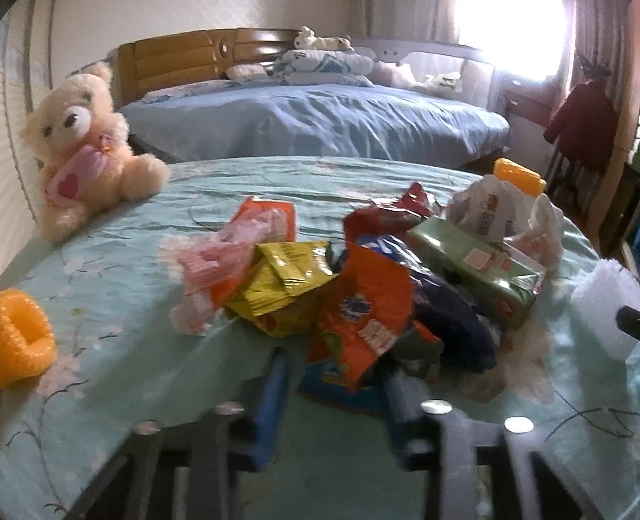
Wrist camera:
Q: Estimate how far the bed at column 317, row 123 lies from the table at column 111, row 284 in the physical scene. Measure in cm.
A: around 43.0 cm
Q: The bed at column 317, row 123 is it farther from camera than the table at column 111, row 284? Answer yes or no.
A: yes
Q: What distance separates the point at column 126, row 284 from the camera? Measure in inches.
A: around 7.6 in
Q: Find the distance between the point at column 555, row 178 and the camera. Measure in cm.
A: around 170.2 cm
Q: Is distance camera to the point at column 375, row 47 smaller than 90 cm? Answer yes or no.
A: no
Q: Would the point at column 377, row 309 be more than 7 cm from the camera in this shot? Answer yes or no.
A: yes
